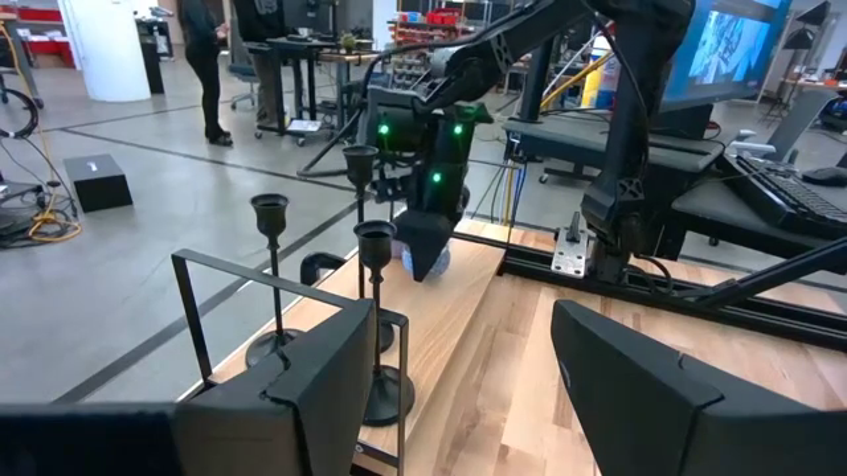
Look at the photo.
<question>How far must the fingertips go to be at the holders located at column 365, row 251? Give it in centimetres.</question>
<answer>Approx. 28.7 cm</answer>
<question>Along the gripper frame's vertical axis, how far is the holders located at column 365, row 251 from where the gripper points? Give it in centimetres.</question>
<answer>Down: 8.5 cm</answer>
